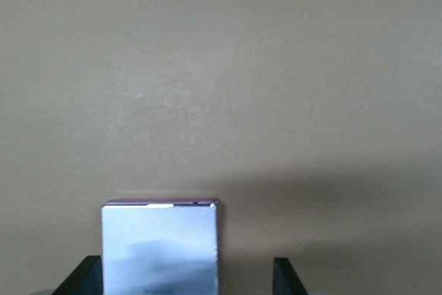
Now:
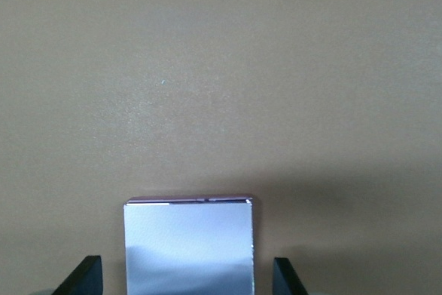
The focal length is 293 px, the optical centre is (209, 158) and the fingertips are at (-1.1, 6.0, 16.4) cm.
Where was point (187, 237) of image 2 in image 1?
[158, 236]
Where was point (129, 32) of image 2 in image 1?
[110, 49]
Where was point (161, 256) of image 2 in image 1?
[134, 252]
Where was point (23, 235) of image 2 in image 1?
[12, 233]
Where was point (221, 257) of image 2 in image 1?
[187, 254]
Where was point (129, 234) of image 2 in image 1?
[106, 233]
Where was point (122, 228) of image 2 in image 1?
[100, 228]
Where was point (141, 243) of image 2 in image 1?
[117, 241]
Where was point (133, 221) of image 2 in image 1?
[110, 221]
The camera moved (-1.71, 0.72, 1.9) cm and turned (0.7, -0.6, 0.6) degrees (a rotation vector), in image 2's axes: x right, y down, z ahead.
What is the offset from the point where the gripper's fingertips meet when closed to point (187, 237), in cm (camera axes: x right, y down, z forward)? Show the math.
Match in image 1: (158, 236)
Lens distortion: small
Corrected for the turn = (158, 236) rotated by (-0.7, 0.6, -0.6) degrees = (162, 240)
Shift in x = 162 - 187 = -25 px
Pixels from centre = 162 - 209 = -47 px
Depth = (focal length * move right - pixels from centre * move ahead) / shift = (293 * (-1.71) - (-47) * 1.9) / (-25) = (-501.03 - (-89.3)) / (-25) = -411.73 / (-25) = 16.5 cm
Right of the camera = (x - centre x) * depth / focal length = (187 - 209) * 16.5 / 293 = -1.2 cm
Down from the camera = (y - centre y) * depth / focal length = (237 - 158) * 16.5 / 293 = 4.4 cm
Offset = (right, down, depth) - fingertips = (-1.2, 4.4, 16.5) - (-1.1, 6.0, 16.4) = (-0.1, -1.6, 0.1) cm
Is that point where the fingertips would close? maybe
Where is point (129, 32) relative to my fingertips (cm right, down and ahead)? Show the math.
Match in image 1: (110, 49)
Lens distortion: small
Corrected for the turn = (110, 49) rotated by (-0.7, 0.6, -0.6) degrees = (113, 54)
Shift in y = 54 - 32 = 22 px
Pixels from centre = 54 - 158 = -104 px
Depth = (focal length * move down - pixels from centre * move ahead) / shift = (293 * 0.72 - (-104) * 1.9) / 22 = (210.96 - (-197.6)) / 22 = 408.56 / 22 = 18.6 cm
Right of the camera = (x - centre x) * depth / focal length = (129 - 209) * 18.6 / 293 = -5.1 cm
Down from the camera = (y - centre y) * depth / focal length = (32 - 158) * 18.6 / 293 = -8.0 cm
Offset = (right, down, depth) - fingertips = (-5.1, -8.0, 18.6) - (-1.1, 6.0, 16.4) = (-4.0, -14.0, 2.2) cm
Is that point where the fingertips would close? no
